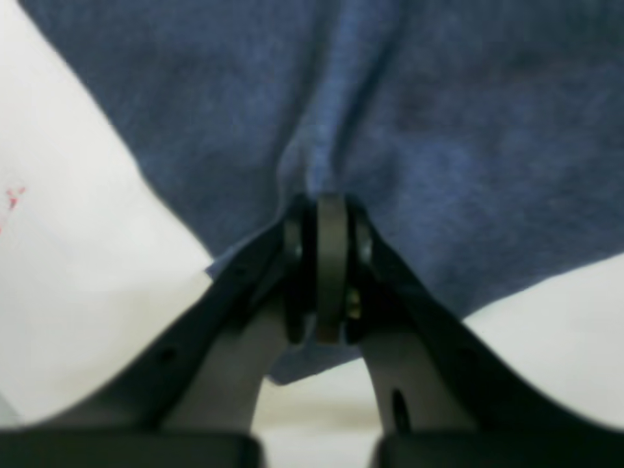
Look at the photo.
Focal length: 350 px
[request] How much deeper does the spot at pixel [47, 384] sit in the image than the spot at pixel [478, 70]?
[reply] How much farther the spot at pixel [47, 384] is than the spot at pixel [478, 70] from the camera: 18.1 cm.
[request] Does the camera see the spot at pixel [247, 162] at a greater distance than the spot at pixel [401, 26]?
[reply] yes
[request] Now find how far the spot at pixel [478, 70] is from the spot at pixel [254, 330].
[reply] The real-world distance between the spot at pixel [254, 330] and the spot at pixel [478, 70] is approximately 9.3 cm.
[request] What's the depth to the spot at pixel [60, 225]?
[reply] The depth of the spot at pixel [60, 225] is 19.8 cm.
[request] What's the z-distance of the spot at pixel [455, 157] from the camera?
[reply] The camera is separated from the spot at pixel [455, 157] by 10.6 cm.
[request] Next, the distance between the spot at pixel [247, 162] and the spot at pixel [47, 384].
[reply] Going straight from the spot at pixel [247, 162] to the spot at pixel [47, 384] covers 27.2 cm.
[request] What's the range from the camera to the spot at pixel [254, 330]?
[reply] The depth of the spot at pixel [254, 330] is 8.2 cm.
